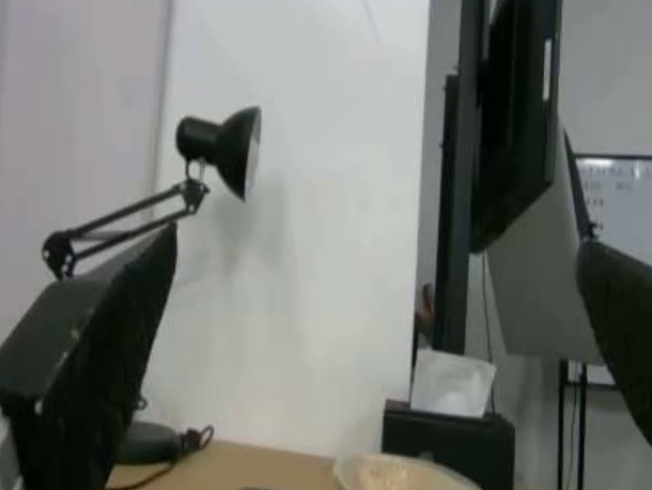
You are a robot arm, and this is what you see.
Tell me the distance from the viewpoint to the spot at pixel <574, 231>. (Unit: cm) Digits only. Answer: 178.1
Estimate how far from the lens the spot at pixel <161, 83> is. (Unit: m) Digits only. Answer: 1.072
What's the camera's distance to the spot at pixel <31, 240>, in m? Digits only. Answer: 1.056
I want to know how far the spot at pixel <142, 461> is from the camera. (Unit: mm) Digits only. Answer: 788
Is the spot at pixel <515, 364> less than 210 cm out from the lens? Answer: no
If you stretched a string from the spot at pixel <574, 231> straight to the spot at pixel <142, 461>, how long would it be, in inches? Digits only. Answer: 60.3
